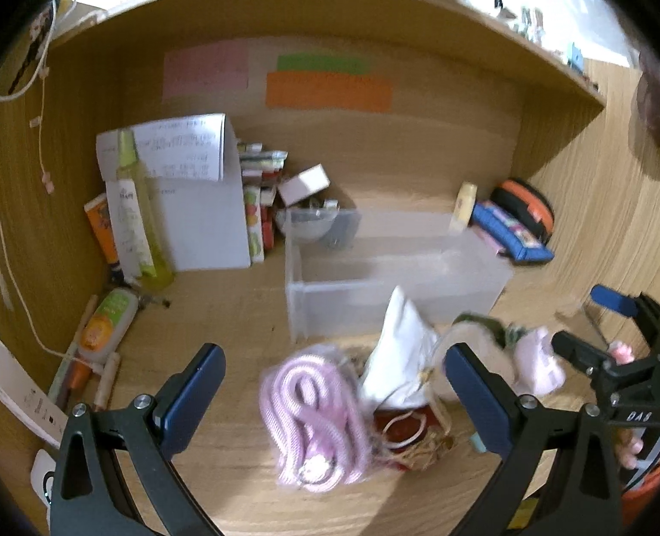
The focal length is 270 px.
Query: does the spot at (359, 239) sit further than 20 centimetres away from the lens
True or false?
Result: True
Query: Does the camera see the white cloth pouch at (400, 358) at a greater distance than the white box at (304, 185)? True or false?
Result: False
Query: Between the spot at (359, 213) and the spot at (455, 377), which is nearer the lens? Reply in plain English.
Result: Of the spot at (359, 213) and the spot at (455, 377), the one nearer the lens is the spot at (455, 377).
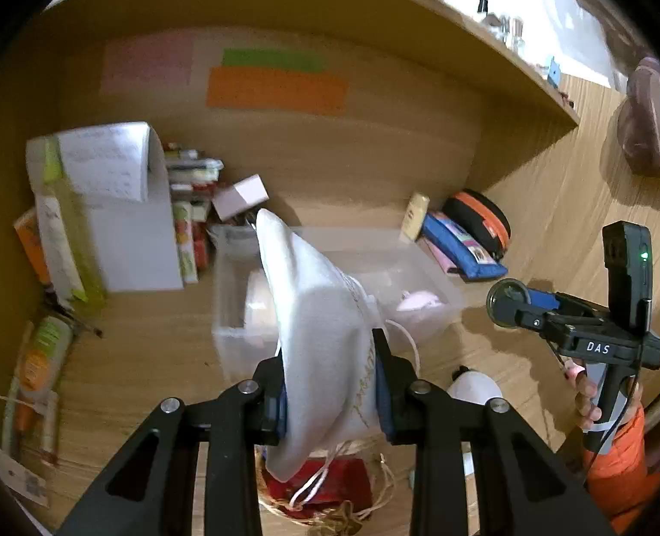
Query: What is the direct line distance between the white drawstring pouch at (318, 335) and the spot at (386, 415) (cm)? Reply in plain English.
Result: The distance separating the white drawstring pouch at (318, 335) and the spot at (386, 415) is roughly 3.7 centimetres.
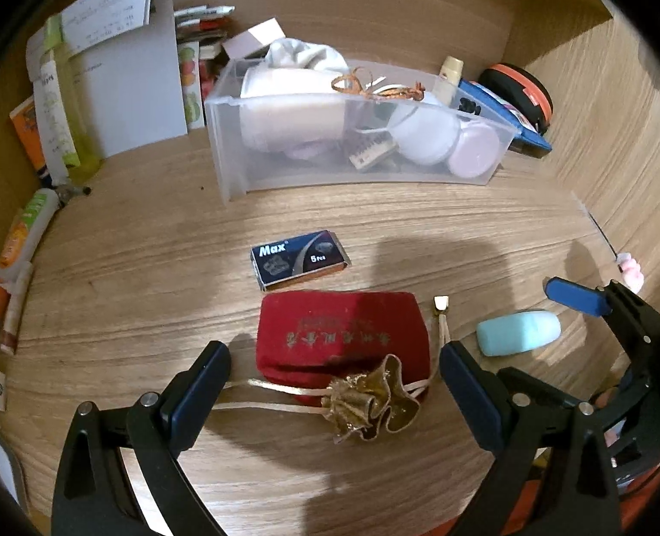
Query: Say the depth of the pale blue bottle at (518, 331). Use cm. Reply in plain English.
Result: The distance between the camera and the pale blue bottle at (518, 331) comes out to 12.0 centimetres.
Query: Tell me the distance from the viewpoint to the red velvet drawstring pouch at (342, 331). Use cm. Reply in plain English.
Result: The z-distance from the camera to the red velvet drawstring pouch at (342, 331) is 11.1 centimetres.
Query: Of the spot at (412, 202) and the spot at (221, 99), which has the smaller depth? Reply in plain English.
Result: Between the spot at (412, 202) and the spot at (221, 99), the one closer to the camera is the spot at (221, 99).
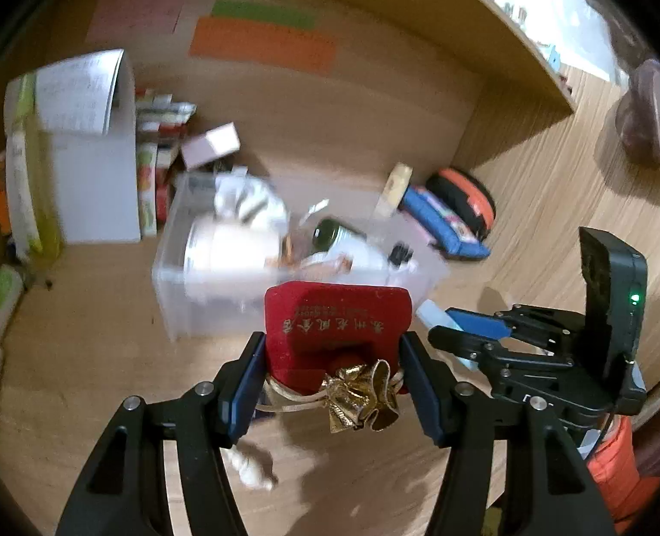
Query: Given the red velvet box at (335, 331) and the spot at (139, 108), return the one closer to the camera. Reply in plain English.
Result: Of the two, the red velvet box at (335, 331) and the spot at (139, 108), the one nearest the camera is the red velvet box at (335, 331).
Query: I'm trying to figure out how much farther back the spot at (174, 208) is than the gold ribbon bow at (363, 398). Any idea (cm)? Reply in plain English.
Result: The additional distance from the camera to the spot at (174, 208), beyond the gold ribbon bow at (363, 398), is 9.1 centimetres.
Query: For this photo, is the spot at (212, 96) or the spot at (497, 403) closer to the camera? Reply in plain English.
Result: The nearer to the camera, of the spot at (212, 96) and the spot at (497, 403), is the spot at (497, 403).
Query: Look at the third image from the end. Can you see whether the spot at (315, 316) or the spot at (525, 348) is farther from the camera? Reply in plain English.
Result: In terms of distance to the camera, between the spot at (315, 316) and the spot at (525, 348) the larger belongs to the spot at (525, 348).
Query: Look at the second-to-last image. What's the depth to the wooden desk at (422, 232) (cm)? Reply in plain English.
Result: The photo places the wooden desk at (422, 232) at a depth of 17.8 centimetres.
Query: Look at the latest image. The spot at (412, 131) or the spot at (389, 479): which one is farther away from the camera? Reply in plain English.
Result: Of the pair the spot at (412, 131) and the spot at (389, 479), the one farther out is the spot at (412, 131).
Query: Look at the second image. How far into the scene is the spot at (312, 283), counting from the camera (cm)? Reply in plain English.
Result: Looking through the camera, the spot at (312, 283) is about 10.4 centimetres away.
